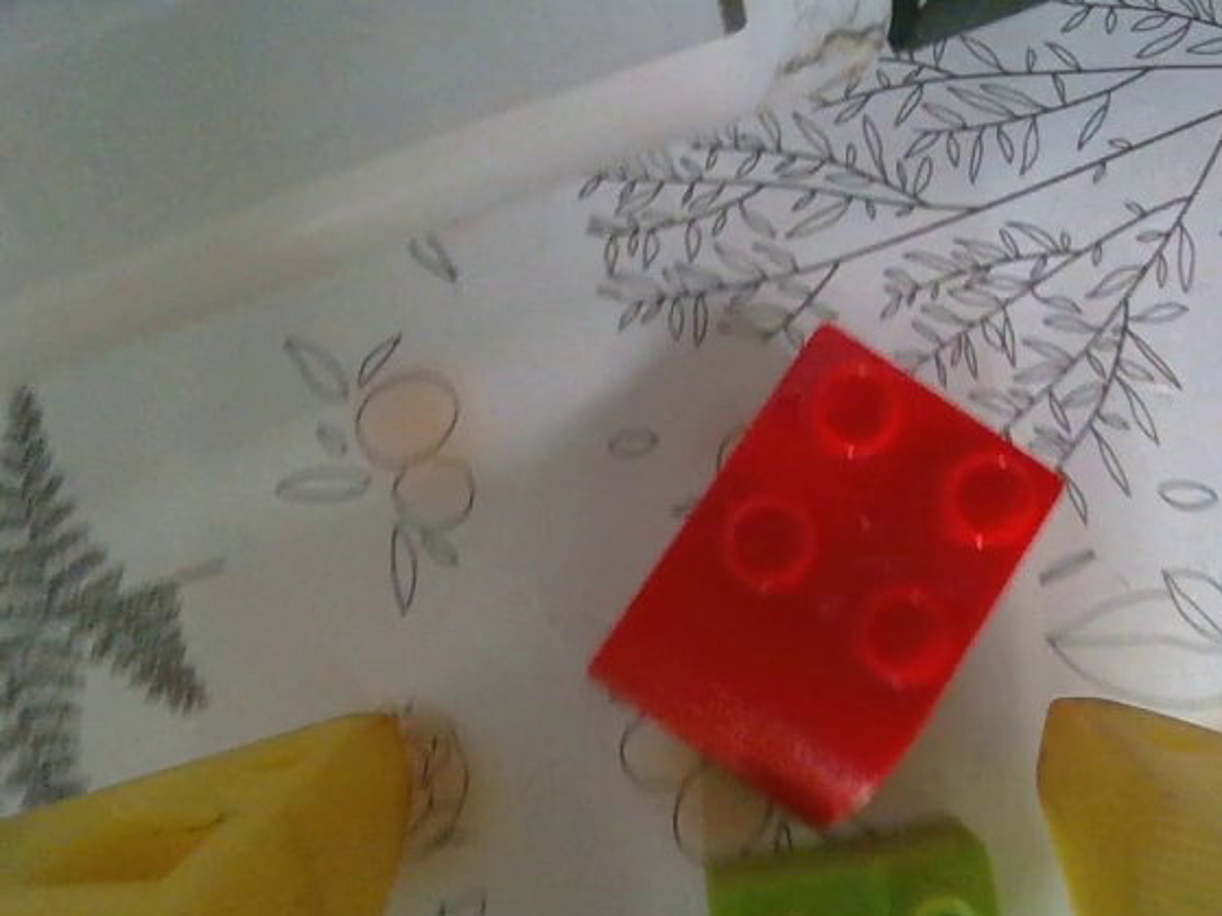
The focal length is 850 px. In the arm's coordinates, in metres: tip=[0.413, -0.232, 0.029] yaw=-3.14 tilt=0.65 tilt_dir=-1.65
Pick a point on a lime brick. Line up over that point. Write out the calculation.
Lime brick: at (864, 901)
Where the gripper would land: (723, 750)
Offset right in the picture ≈ 0.015 m
Offset up in the picture ≈ -0.016 m
Picture right, in the arm's axes = (cos(yaw), sin(yaw)) = (cos(-3.14), sin(-3.14)) = (-1.000, -0.002)
Picture up, in the arm's axes = (-sin(yaw), cos(yaw)) = (0.002, -1.000)
Move = offset right × picture right + offset up × picture up = 0.015 × (-1.000, -0.002) + (-0.016) × (0.002, -1.000) = (-0.015, 0.016) m
New position = tip + move = (0.413, -0.232) + (-0.015, 0.016) = (0.398, -0.216) m
Distance to move = √((-0.015)² + 0.016²) = 0.022 m
Already lined up (within 0.02 m)? 0.022 ≥ 0.02, so no
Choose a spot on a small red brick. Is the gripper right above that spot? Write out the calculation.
Small red brick: at (831, 569)
Where the gripper would land: (723, 750)
Offset right in the picture ≈ 0.011 m
Offset up in the picture ≈ 0.019 m
Picture right, in the arm's axes = (cos(yaw), sin(yaw)) = (cos(-3.14), sin(-3.14)) = (-1.000, -0.002)
Picture up, in the arm's axes = (-sin(yaw), cos(yaw)) = (0.002, -1.000)
Move = offset right × picture right + offset up × picture up = 0.011 × (-1.000, -0.002) + 0.019 × (0.002, -1.000) = (-0.011, -0.019) m
New position = tip + move = (0.413, -0.232) + (-0.011, -0.019) = (0.402, -0.251) m
Distance to move = √((-0.011)² + (-0.019)²) = 0.022 m
Lined up (within 0.02 m)? 0.022 ≥ 0.02, so no
